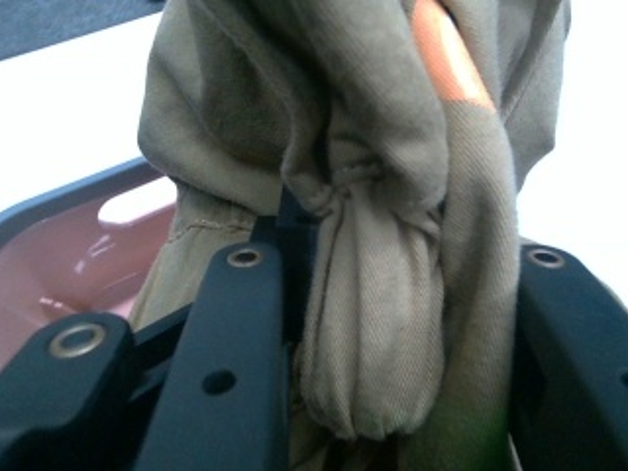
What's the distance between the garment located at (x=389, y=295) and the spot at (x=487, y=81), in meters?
0.041 metres
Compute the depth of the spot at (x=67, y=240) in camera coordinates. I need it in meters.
0.252 metres
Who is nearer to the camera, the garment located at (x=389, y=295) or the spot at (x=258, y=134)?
the garment located at (x=389, y=295)
